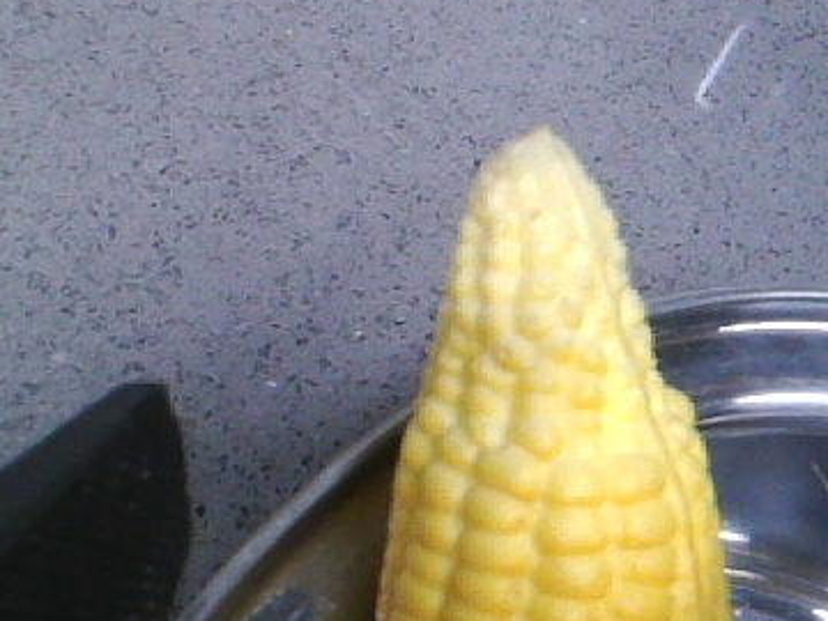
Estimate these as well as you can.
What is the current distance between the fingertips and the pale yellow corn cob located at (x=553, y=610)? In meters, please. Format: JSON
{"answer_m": 0.018}
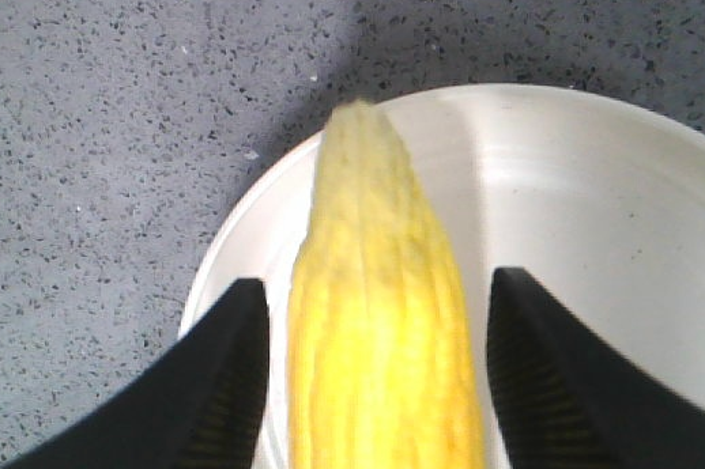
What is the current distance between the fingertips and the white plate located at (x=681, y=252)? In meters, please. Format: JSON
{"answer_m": 0.091}
